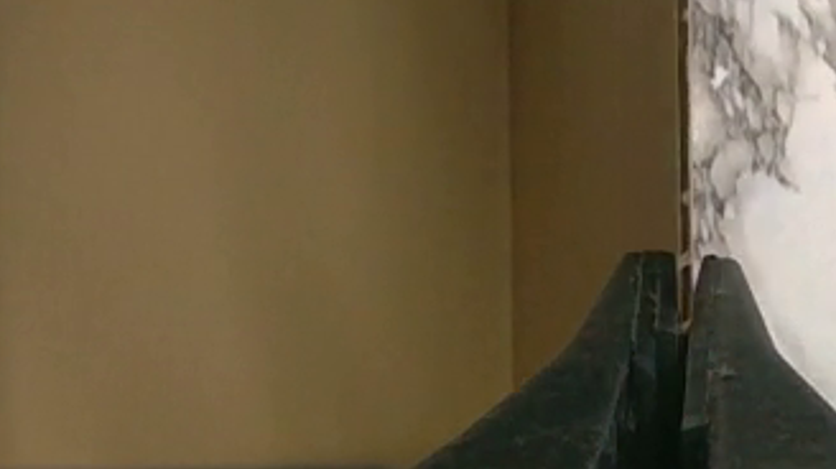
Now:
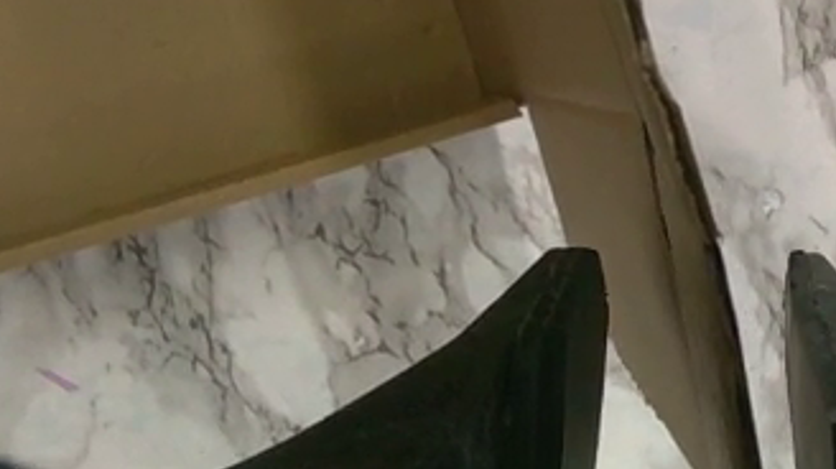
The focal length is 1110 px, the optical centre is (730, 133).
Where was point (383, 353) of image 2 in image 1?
out of view
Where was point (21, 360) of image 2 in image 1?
out of view
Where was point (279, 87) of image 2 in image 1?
hidden
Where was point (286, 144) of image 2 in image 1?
out of view
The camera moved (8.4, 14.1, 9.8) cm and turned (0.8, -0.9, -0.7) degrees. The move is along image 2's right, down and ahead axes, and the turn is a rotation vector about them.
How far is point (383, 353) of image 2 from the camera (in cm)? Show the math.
Match in image 1: out of view, so can't triangulate
Depth by eye ≈ 34.9 cm
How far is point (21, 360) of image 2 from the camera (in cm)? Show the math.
Match in image 1: out of view, so can't triangulate
Depth by eye ≈ 31.5 cm
